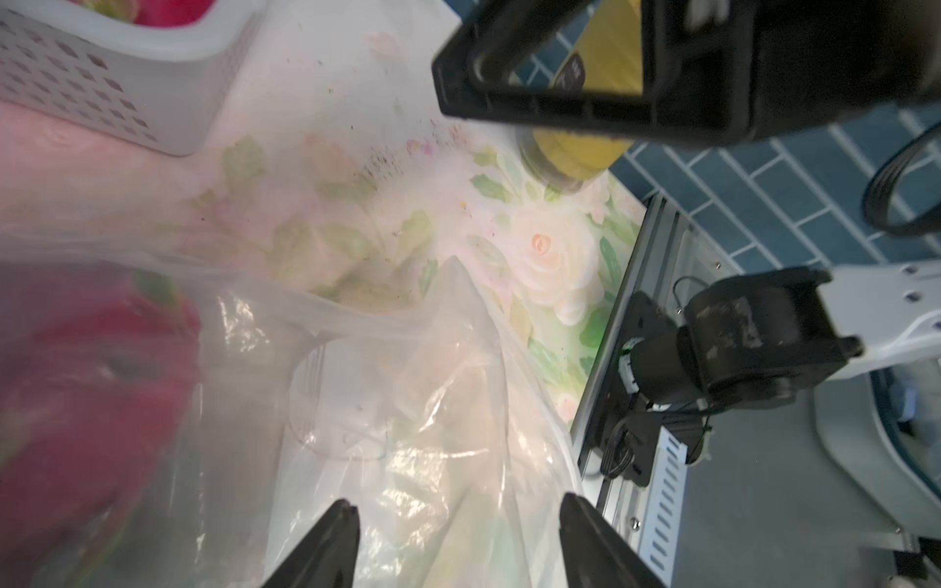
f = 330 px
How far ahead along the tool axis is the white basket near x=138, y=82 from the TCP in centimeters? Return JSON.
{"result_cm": 13.6}
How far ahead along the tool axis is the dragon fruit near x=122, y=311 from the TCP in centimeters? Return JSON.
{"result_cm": 10.2}
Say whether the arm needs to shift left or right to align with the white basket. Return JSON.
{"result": "left"}
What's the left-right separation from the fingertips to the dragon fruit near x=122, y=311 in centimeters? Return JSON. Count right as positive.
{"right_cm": -18.8}
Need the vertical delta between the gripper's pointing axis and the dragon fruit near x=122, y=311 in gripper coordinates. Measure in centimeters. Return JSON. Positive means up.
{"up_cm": 0.7}
